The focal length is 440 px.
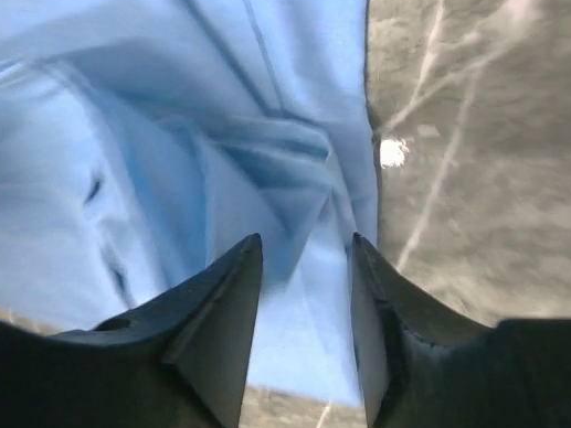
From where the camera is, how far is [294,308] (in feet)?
0.683

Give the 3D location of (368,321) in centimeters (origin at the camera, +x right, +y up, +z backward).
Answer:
(1.8, -2.3, -9.5)

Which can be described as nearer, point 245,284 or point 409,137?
point 245,284

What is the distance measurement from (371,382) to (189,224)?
12.6 cm

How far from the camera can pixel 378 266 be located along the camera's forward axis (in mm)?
110

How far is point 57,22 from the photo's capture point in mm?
204

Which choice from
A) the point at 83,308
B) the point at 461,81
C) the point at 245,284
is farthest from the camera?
the point at 83,308

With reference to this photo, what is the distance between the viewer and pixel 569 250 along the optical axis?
17.6 centimetres

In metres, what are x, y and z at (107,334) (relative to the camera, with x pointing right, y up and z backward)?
(-0.027, -0.019, -0.070)

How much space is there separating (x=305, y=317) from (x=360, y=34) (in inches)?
5.09

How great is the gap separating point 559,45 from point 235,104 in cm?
12.9

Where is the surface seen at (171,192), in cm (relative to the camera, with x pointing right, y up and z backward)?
(-4.9, 1.0, -19.4)

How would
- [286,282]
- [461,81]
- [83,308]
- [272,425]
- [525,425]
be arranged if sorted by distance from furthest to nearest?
[272,425] → [83,308] → [286,282] → [461,81] → [525,425]

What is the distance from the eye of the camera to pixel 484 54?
15.3 centimetres

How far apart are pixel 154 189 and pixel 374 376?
0.137m

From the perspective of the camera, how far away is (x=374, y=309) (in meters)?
0.085

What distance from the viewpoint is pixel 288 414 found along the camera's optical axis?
31.4 cm

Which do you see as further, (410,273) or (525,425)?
(410,273)

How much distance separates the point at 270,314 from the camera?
8.33 inches

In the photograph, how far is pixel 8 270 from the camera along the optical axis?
280mm

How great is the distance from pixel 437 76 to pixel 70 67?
0.164 meters

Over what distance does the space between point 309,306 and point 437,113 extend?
0.343 ft
